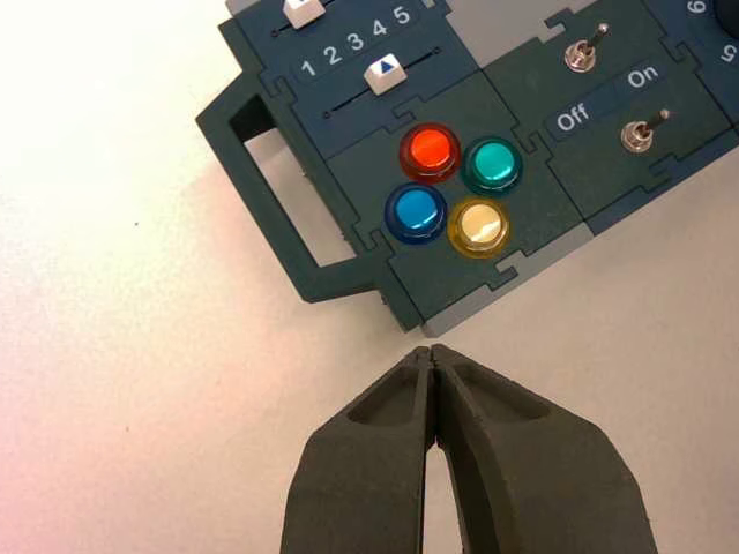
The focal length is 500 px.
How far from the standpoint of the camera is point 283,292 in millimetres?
346

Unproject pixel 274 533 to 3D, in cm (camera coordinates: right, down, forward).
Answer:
(-6.1, 16.8, 32.7)

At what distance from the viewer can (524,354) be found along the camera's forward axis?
334mm

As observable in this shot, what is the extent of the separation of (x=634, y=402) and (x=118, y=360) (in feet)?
1.148

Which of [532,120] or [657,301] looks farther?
[657,301]

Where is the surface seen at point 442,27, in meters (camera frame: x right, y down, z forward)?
(0.041, -0.138, 0.271)

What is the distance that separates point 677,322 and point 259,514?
310mm

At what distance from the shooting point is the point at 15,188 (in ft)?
1.196

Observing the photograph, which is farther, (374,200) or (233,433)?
(233,433)

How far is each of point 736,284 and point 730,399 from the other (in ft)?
0.262

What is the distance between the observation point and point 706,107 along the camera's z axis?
0.849ft

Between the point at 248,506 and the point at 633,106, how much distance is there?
13.21 inches

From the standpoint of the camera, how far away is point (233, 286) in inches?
13.70

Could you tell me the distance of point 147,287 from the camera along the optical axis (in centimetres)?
35.1

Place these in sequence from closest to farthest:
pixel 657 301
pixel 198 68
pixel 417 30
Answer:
pixel 417 30, pixel 657 301, pixel 198 68

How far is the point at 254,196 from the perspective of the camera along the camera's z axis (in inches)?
10.40

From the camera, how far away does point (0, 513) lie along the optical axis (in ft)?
1.106

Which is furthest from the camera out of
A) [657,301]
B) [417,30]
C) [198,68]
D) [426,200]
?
[198,68]

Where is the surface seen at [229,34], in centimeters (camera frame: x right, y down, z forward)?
(-7.6, -13.3, 27.6)

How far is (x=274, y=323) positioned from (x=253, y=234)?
0.209ft

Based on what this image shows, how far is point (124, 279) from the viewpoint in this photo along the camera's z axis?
0.352 metres

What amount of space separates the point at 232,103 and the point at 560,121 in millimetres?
176

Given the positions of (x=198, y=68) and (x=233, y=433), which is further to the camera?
(x=198, y=68)
